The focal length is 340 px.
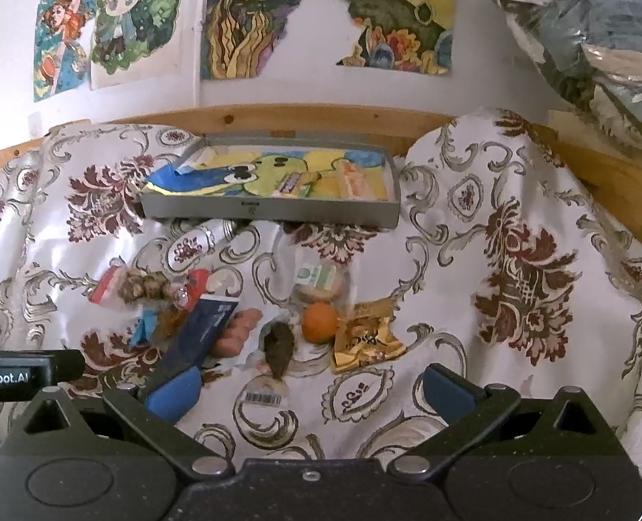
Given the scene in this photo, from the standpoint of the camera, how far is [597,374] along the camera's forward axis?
0.561 ft

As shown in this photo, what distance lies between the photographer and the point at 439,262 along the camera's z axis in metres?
0.386

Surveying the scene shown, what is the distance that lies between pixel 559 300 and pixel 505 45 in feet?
2.106

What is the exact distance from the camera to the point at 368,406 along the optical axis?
0.221m

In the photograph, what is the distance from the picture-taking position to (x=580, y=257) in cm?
25.6

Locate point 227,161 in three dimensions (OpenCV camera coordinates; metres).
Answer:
(-0.172, -0.185, 0.602)

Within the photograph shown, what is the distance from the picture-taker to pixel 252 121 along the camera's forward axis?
24.50 inches

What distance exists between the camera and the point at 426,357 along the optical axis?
0.247 m

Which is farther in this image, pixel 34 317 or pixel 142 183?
pixel 142 183

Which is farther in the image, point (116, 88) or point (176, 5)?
point (116, 88)

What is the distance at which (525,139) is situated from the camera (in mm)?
396

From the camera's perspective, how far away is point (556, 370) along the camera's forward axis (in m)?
0.199

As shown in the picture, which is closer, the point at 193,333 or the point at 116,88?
the point at 193,333

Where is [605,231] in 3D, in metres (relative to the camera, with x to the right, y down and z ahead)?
(0.309, -0.038, 0.278)

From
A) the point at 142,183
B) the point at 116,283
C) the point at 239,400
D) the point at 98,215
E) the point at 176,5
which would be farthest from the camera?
the point at 176,5

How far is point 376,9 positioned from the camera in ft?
1.852

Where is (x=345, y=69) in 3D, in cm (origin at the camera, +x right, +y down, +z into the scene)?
(5.2, -39.4, 63.0)

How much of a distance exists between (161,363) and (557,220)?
16.78 inches

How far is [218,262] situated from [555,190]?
0.426m

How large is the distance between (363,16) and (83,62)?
0.684m

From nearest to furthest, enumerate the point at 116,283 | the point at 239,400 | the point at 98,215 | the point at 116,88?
1. the point at 239,400
2. the point at 116,283
3. the point at 98,215
4. the point at 116,88

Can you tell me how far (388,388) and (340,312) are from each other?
11.9cm

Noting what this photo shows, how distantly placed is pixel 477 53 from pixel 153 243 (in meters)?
0.724
